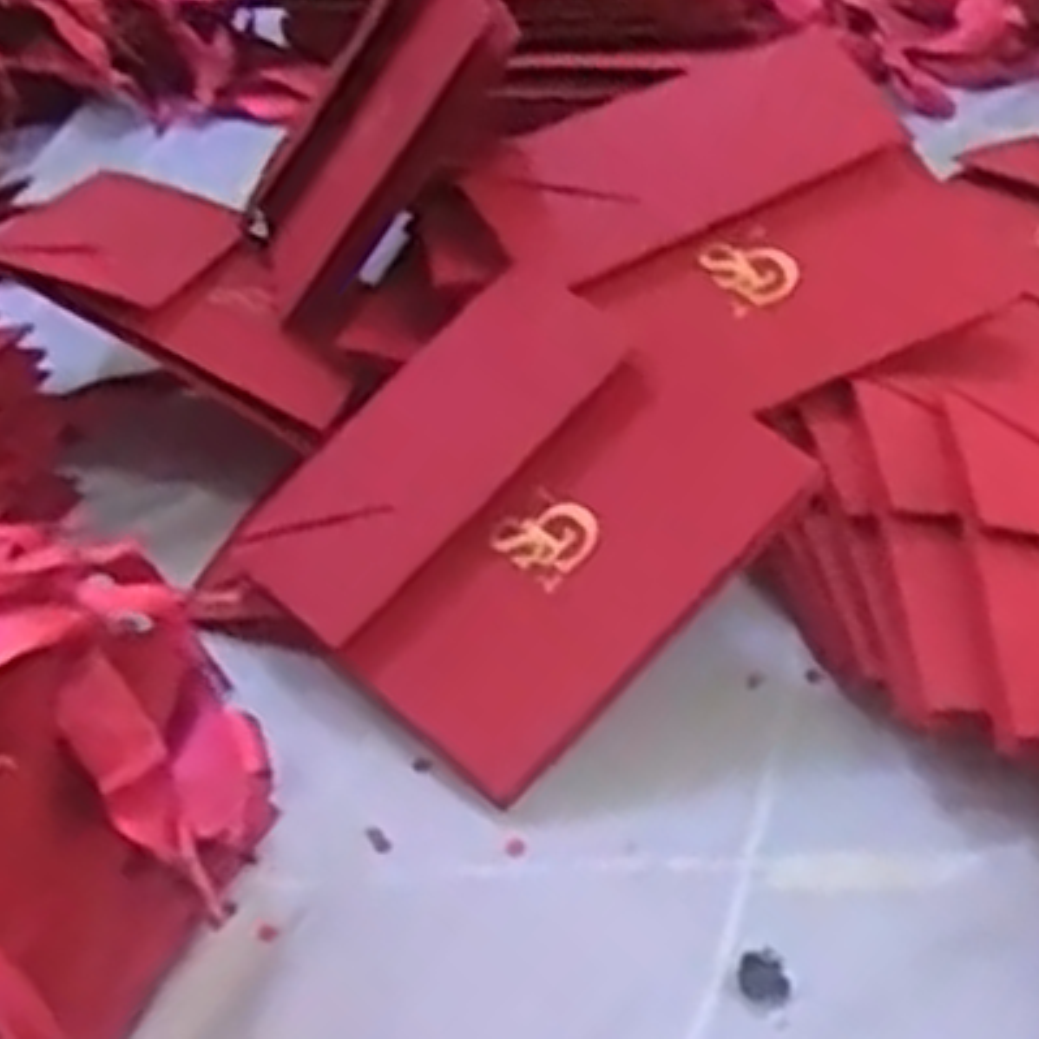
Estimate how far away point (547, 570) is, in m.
0.576
